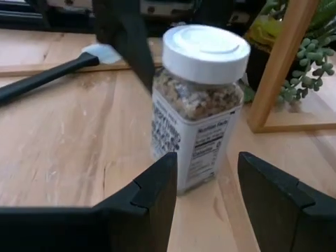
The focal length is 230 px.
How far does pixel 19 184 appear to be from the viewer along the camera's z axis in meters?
0.168

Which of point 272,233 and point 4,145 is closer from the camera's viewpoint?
point 272,233

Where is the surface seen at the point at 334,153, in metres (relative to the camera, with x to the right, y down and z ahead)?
(0.162, 0.027, 0.207)

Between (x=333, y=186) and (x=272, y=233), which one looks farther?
(x=333, y=186)

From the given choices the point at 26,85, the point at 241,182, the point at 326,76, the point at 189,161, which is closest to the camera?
the point at 241,182

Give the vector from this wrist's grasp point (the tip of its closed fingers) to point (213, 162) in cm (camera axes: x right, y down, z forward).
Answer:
(1.3, 0.8, 5.5)

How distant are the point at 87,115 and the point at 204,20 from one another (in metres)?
0.138

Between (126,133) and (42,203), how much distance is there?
3.29 inches

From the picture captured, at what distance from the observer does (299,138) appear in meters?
0.221

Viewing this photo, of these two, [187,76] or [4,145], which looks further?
[4,145]

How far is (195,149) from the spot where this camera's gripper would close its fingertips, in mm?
32

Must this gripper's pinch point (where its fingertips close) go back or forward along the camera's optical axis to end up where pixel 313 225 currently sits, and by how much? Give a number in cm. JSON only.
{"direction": "back", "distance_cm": 5.7}

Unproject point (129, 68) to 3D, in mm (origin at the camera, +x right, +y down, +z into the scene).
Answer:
(-49, -74, 297)

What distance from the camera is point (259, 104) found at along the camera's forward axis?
20.9cm

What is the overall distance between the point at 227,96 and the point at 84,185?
119mm

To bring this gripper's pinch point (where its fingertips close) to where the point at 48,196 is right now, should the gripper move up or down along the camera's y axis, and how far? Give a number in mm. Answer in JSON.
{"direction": "down", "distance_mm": 30}

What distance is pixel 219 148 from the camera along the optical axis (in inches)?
6.02

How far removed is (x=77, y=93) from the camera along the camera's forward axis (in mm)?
252

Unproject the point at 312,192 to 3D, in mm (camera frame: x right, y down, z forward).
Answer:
(42, 20, 63)

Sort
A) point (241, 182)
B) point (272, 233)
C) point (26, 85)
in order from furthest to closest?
point (26, 85) > point (241, 182) > point (272, 233)

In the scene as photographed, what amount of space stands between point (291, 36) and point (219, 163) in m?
0.109

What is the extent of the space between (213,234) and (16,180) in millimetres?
143

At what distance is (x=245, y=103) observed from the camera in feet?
0.846

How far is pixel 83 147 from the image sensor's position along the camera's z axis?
196mm

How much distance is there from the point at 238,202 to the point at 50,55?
29.3 cm

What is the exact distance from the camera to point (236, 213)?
0.518 ft

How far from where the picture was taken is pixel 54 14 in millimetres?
357
